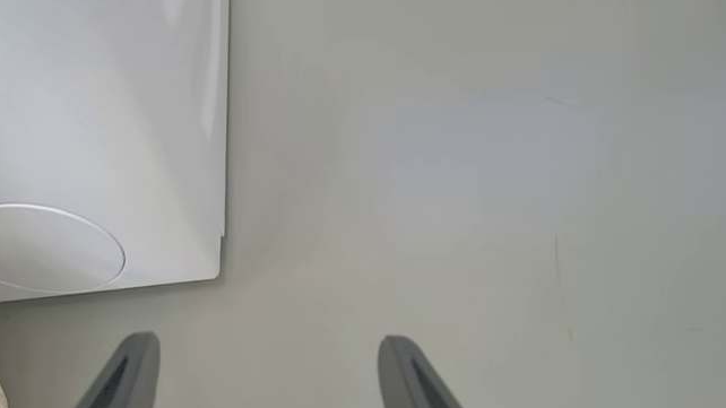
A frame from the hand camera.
### I want to know how far the point at 608,119 is from the camera. (in cm) Answer in JSON.
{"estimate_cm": 48.6}

### For this image, determine the depth of the point at 33,297. (in cm) Answer in JSON.
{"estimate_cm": 37.3}

### What distance separates the point at 431,227 from the point at 587,276, in cm? Answer in JSON.
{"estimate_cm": 10.8}

### Say whether the point at 593,332 is located less than 20 cm from the camera that shot this. Answer in JSON.
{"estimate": false}

### How far does the camera sit from the point at 587,276, in cm? Answer in JSON.
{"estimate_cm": 40.5}

### Depth of the point at 154,265 from the viewer, in cm? Answer in JSON.
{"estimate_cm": 35.8}

### Answer this for the image: the point at 431,227 closer to the camera than the point at 16,191? Answer in JSON.
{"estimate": false}

### Now find how far the point at 33,297 is from the point at 608,119. (in cm) Answer in JSON.
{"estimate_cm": 46.9}

